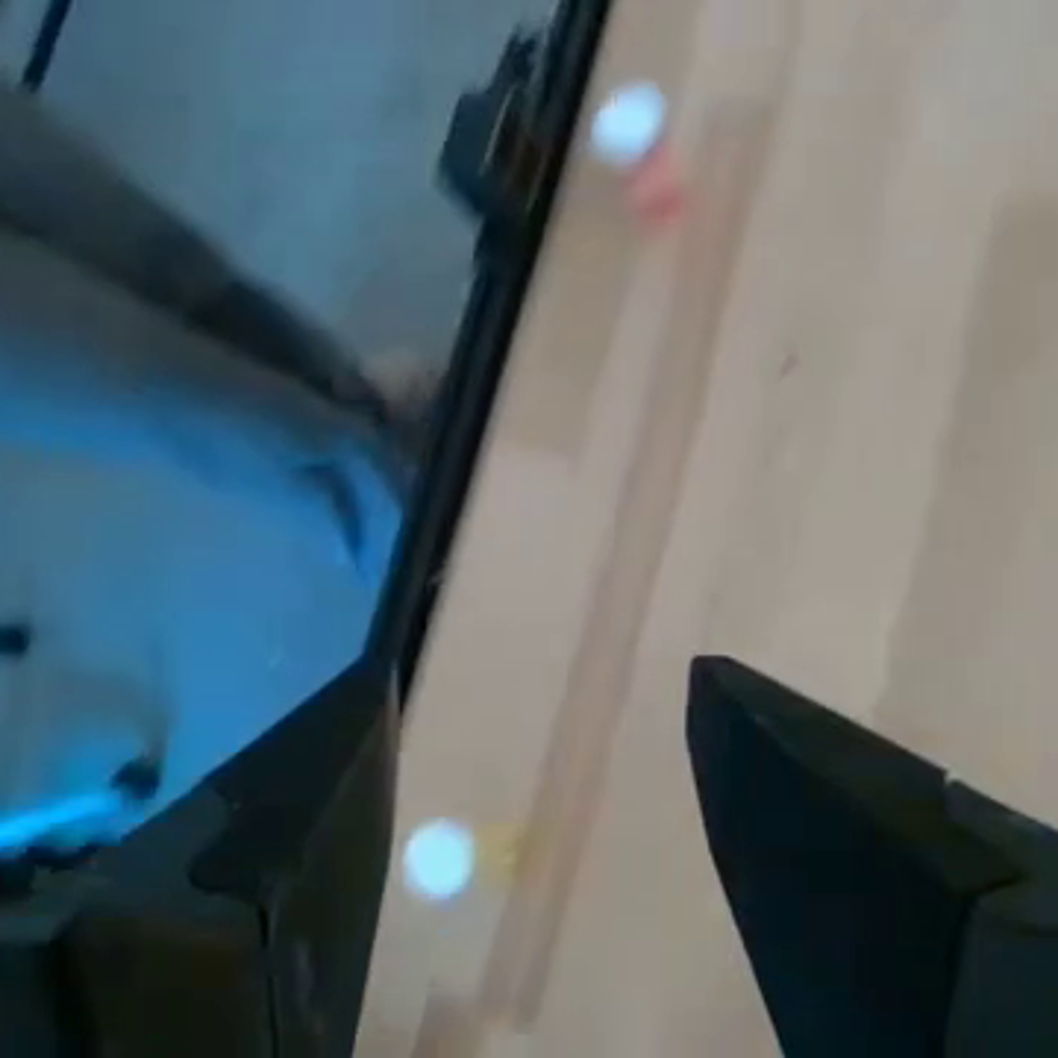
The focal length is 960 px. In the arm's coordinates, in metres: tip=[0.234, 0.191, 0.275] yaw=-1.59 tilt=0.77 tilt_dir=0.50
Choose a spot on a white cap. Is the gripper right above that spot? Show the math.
White cap: at (627, 127)
Going straight down, the gripper lands at: (830, 773)
Error right in the picture ≈ -0.045 m
Error up in the picture ≈ 0.250 m
Picture right, in the arm's axes = (cos(yaw), sin(yaw)) = (cos(-1.59), sin(-1.59)) = (-0.019, -1.000)
Picture up, in the arm's axes = (-sin(yaw), cos(yaw)) = (1.000, -0.019)
Move = error right × picture right + error up × picture up = -0.045 × (-0.019, -1.000) + 0.250 × (1.000, -0.019) = (0.251, 0.040) m
Goal = tip + move = (0.234, 0.191) + (0.251, 0.040) = (0.485, 0.231) m
Length of the move = √(0.251² + 0.040²) = 0.254 m
Lined up (within 0.02 m)? 0.254 ≥ 0.02, so no
